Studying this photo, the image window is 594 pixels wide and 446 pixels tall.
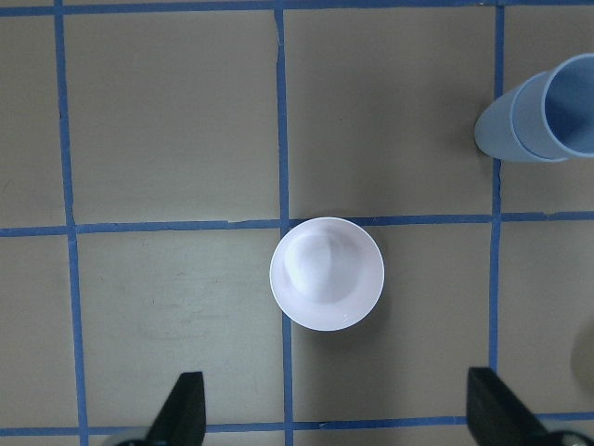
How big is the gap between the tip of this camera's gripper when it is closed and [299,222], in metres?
0.331

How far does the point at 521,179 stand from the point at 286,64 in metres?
0.292

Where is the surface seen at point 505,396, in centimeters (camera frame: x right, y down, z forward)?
(5.9, 4.9, 12.3)

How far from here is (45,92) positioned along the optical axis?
471 mm

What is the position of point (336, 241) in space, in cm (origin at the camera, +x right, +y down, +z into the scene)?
(4.1, 1.8, 47.9)

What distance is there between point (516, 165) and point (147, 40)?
0.431 meters

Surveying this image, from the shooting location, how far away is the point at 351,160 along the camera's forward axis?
48.1 centimetres

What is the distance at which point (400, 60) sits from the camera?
472 millimetres

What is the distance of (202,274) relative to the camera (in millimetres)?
489

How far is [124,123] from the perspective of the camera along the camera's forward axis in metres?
0.475

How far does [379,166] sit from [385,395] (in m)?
0.265

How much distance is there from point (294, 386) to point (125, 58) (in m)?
0.415

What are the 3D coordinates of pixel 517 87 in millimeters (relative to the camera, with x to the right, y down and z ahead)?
(195, -122, 384)

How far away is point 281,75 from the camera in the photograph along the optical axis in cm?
47.3

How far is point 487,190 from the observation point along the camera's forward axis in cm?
48.5

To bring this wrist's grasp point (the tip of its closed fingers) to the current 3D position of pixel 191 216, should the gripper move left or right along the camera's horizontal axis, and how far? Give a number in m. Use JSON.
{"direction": "left", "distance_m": 0.134}

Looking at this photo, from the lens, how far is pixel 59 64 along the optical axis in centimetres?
46.9

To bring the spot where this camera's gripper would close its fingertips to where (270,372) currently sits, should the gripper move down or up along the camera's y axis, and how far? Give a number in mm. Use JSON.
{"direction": "down", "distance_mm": 113}

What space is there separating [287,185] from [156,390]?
0.925 ft

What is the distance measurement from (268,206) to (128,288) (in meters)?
0.185

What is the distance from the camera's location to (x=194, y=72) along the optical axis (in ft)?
1.547

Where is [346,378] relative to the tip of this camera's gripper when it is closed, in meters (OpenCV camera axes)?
(0.042, 0.121, 0.340)
